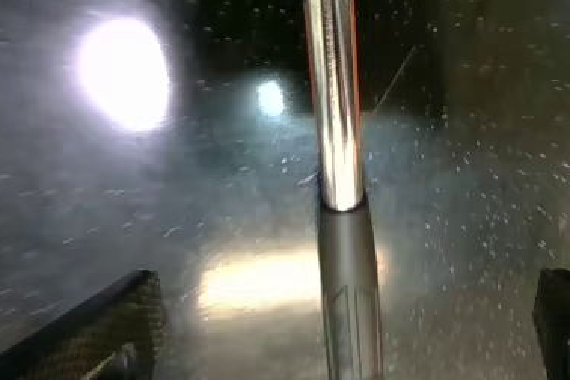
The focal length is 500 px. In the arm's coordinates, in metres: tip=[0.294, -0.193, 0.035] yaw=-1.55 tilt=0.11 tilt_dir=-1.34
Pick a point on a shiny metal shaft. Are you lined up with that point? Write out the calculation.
Shiny metal shaft: pixel (347, 177)
Spot straight below the gripper: (342, 212)
Error right in the picture ≈ 0.001 m
Error up in the picture ≈ 0.009 m
Picture right, in the arm's axes = (cos(yaw), sin(yaw)) = (cos(-1.55), sin(-1.55)) = (0.021, -1.000)
Picture up, in the arm's axes = (-sin(yaw), cos(yaw)) = (1.000, 0.021)
Move = error right × picture right + error up × picture up = 0.001 × (0.021, -1.000) + 0.009 × (1.000, 0.021) = (0.009, -0.001) m
Goal = tip + move = (0.294, -0.193) + (0.009, -0.001) = (0.303, -0.194) m
Distance to move = √(0.009² + (-0.001)²) = 0.009 m
Lined up (within 0.02 m)? 0.009 < 0.02, so yes
